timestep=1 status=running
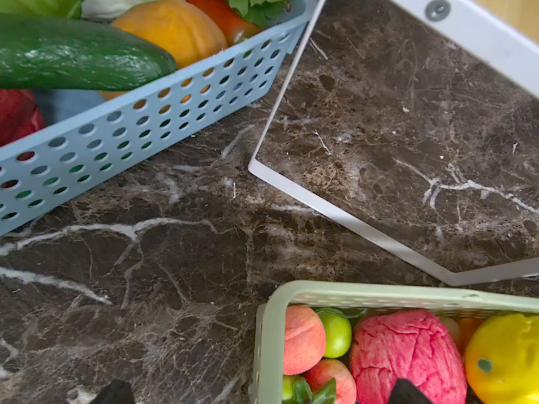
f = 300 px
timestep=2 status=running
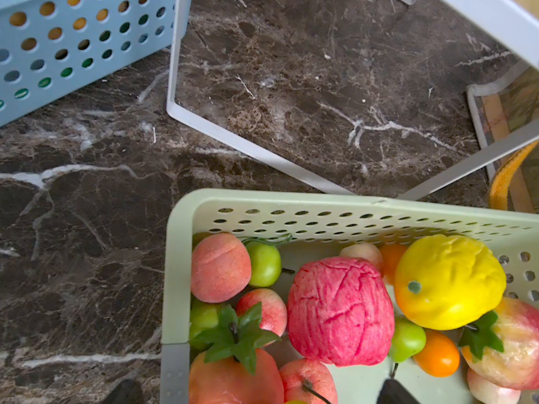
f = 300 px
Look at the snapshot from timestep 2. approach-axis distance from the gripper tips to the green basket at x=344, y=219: 4.3 in
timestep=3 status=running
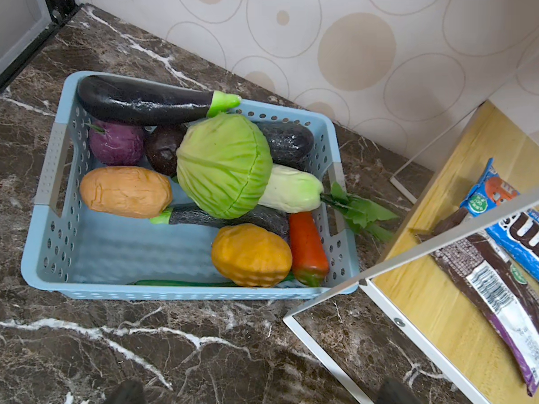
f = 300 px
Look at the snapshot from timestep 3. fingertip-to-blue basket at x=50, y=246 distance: 9.3 in
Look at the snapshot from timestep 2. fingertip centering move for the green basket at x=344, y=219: right 2.2 in; up 0.3 in
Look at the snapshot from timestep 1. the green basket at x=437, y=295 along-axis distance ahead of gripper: 2.7 in
